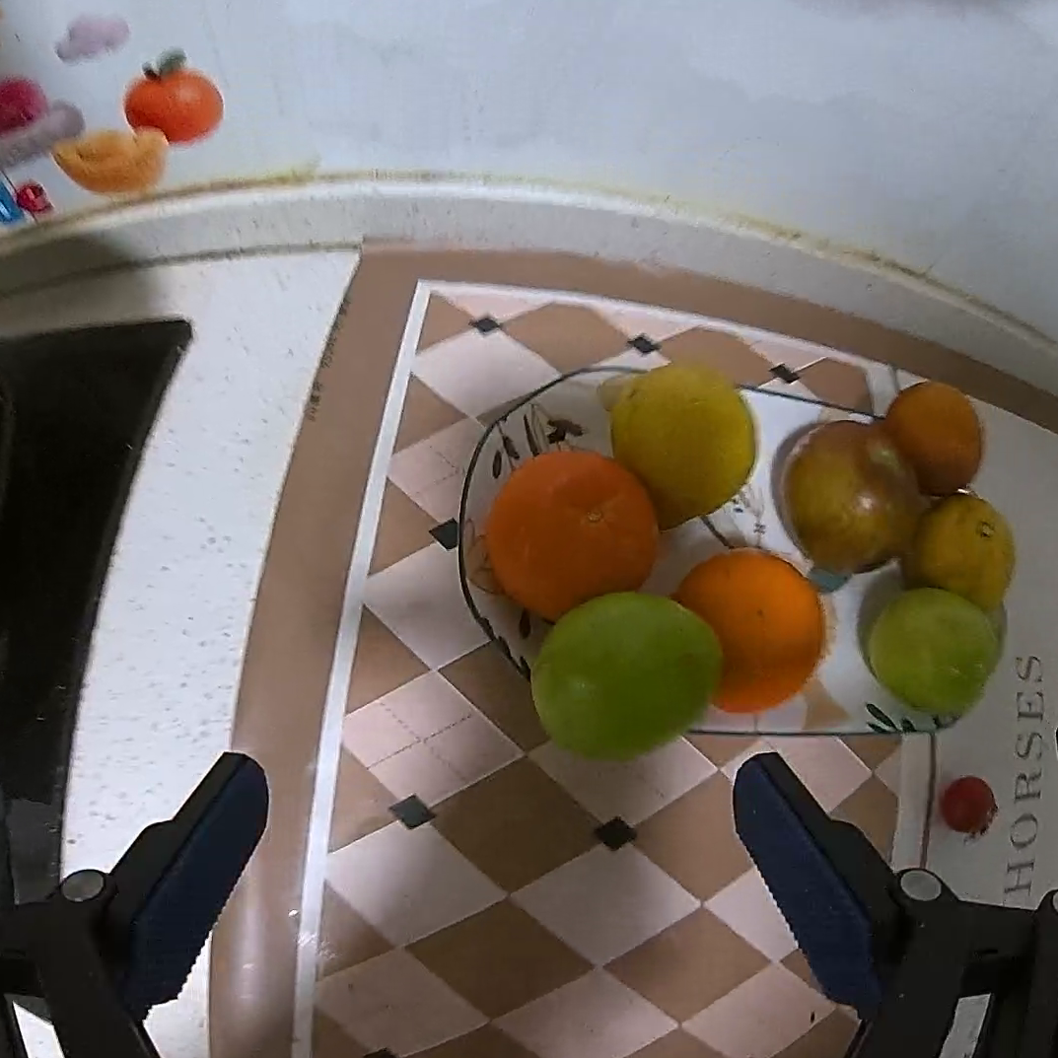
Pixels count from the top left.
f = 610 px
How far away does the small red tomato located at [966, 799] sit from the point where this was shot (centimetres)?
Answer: 21
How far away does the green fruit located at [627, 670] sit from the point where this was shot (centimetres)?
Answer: 17
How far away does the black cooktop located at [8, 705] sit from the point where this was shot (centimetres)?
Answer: 23
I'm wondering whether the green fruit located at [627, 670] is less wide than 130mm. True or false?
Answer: true
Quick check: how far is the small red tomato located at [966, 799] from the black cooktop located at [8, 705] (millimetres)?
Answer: 472
